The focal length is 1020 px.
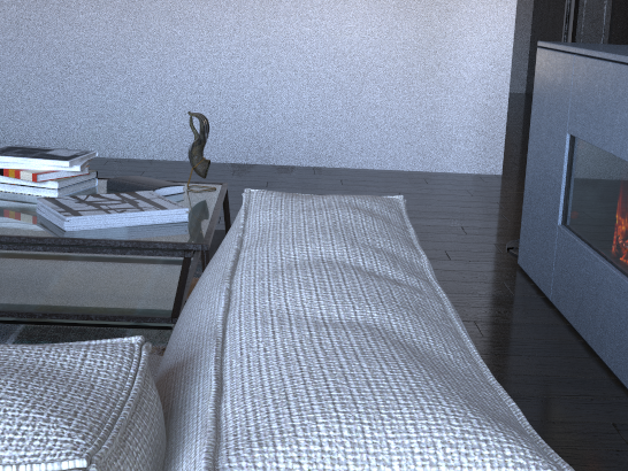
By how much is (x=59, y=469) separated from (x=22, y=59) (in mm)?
5350

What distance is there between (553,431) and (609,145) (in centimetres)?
87

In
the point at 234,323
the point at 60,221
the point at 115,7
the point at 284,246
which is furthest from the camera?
the point at 115,7

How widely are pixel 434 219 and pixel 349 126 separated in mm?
1394

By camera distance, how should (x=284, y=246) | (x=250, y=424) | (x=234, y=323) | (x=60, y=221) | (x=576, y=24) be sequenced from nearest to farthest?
1. (x=250, y=424)
2. (x=234, y=323)
3. (x=284, y=246)
4. (x=60, y=221)
5. (x=576, y=24)

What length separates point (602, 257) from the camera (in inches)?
114

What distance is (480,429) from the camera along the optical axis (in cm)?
72

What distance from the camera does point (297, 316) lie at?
38.3 inches

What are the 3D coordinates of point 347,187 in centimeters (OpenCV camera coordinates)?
(18, -25, 527)

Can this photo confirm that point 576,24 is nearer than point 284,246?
No

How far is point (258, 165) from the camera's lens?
580 centimetres

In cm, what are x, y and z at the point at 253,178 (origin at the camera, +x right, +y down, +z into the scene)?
(-32, -30, 540)

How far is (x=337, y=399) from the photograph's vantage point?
0.74 m

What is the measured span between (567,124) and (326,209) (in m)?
1.99

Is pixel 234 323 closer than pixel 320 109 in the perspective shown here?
Yes

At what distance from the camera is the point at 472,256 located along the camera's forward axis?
13.0 ft

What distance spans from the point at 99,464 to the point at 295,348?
23 centimetres

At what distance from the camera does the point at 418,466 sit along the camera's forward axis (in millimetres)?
678

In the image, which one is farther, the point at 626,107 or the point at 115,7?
the point at 115,7

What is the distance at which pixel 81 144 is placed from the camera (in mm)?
5807

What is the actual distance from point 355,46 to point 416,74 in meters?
0.38

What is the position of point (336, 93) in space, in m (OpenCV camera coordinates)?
(0.13, -0.81, 5.78)

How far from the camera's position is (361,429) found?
0.70m
